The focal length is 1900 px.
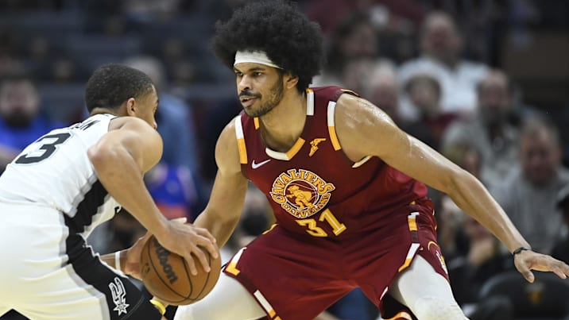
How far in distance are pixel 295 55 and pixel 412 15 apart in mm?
12688

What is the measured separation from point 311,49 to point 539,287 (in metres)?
4.45

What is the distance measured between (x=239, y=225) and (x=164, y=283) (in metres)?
6.43

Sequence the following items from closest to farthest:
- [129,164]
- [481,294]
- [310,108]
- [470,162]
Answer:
[129,164] < [310,108] < [481,294] < [470,162]

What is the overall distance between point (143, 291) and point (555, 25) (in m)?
10.9

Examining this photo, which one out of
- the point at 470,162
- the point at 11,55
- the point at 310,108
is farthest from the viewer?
the point at 11,55

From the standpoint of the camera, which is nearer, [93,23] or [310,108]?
[310,108]

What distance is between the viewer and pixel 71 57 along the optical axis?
69.5 feet

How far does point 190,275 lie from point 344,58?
1045cm

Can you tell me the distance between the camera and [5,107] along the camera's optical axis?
1784cm

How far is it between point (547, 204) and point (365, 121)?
728 cm

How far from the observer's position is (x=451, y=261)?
1441cm

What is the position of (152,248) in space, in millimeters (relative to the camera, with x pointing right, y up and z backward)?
(-648, -438, -9352)

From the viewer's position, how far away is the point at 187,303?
9.59 metres

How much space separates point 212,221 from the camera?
1082cm

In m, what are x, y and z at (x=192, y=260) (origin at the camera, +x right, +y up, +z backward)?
(-0.44, -0.48, -9.04)

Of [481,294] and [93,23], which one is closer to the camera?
[481,294]

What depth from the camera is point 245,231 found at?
612 inches

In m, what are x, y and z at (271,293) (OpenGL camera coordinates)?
(-0.07, -0.74, -10.52)

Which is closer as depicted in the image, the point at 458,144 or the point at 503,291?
the point at 503,291

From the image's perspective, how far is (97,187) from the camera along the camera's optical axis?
9.16 m

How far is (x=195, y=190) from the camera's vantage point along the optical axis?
1825 centimetres

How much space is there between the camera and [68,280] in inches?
348
